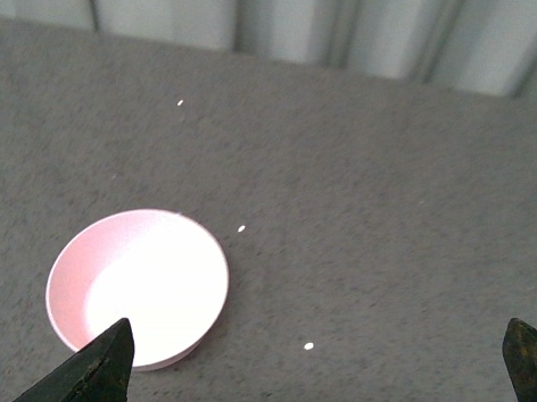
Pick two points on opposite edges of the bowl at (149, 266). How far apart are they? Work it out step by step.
Physical size ≈ 12.0 cm
Edge pixels: (56, 261), (220, 310)
Apparent size = √((220 - 56)² + (310 - 261)²) = 171 px
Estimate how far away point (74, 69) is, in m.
0.504
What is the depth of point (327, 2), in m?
0.518
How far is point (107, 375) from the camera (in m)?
0.085
